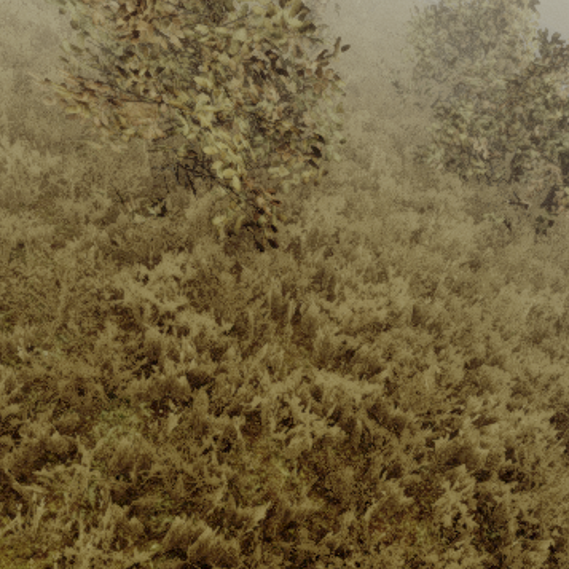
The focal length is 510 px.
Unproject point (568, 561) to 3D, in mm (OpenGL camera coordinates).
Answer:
(2158, -2089, -3699)

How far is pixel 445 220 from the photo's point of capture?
21.0ft

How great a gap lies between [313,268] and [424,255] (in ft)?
4.21

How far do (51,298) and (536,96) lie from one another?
582cm

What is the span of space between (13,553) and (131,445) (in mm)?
909

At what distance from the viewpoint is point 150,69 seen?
14.8ft

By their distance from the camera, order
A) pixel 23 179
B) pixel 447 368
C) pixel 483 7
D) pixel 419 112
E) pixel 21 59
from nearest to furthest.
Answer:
1. pixel 447 368
2. pixel 23 179
3. pixel 21 59
4. pixel 483 7
5. pixel 419 112

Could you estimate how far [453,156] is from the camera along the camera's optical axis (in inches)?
278

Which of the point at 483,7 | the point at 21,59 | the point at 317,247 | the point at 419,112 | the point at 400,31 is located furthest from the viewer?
the point at 400,31

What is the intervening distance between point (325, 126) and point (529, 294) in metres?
3.18

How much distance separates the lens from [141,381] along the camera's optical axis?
406 cm

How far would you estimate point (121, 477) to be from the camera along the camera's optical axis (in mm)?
3444

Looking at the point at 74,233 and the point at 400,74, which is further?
the point at 400,74

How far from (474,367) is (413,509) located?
70.7 inches

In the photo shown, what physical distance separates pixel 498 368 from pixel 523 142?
10.5ft

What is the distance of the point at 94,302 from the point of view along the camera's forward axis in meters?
4.50

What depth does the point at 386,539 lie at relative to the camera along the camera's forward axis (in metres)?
3.87

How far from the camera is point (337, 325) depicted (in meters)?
4.97

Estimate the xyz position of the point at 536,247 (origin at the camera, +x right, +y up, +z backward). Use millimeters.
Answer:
(3466, 509, -6599)

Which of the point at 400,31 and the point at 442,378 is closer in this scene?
the point at 442,378

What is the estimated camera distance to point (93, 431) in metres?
3.97

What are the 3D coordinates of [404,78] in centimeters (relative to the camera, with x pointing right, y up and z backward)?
(239, 405, -966)

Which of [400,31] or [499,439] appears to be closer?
[499,439]
